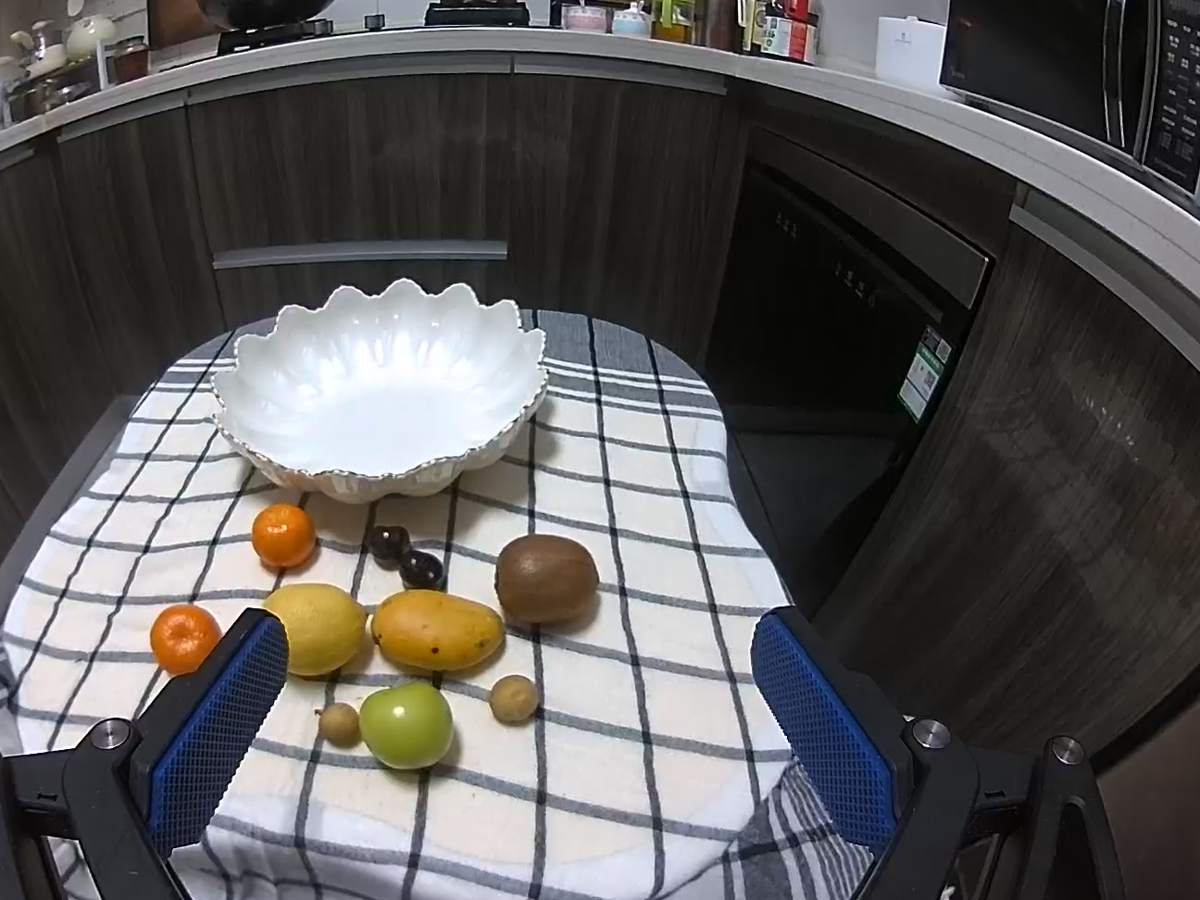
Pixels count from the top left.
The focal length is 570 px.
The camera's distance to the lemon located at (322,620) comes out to 29 cm.
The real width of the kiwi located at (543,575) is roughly 6 cm.
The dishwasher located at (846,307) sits 58 cm from the camera.
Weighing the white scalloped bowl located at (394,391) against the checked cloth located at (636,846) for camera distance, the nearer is the checked cloth.
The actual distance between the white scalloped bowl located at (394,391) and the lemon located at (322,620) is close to 28 cm.
